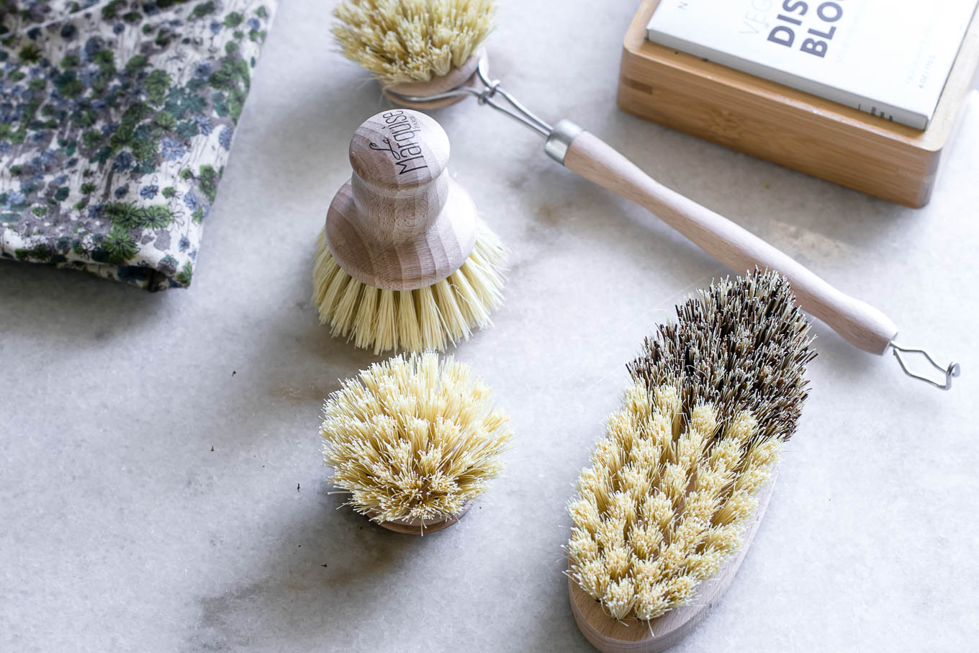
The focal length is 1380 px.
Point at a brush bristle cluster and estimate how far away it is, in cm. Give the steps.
Pixel: (691, 448)
Endpoints: (609, 612), (777, 277)
Span in the image = sqrt((777 - 609)^2 + (612 - 277)^2) = 375 px
True span: about 11.7 cm
Distance = focal length * true span / span in the image = 1380 * 11.7 / 375 = 43.1 cm
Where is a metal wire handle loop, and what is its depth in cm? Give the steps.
Pixel: (931, 361)
Endpoints: (891, 348), (952, 378)
Span in the image = sqrt((952 - 891)^2 + (378 - 348)^2) = 68 px
True span: about 2.4 cm
Distance = focal length * true span / span in the image = 1380 * 2.4 / 68 = 48.7 cm
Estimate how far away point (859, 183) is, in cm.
50.8
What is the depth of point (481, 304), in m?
0.486
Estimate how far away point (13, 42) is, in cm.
53.1
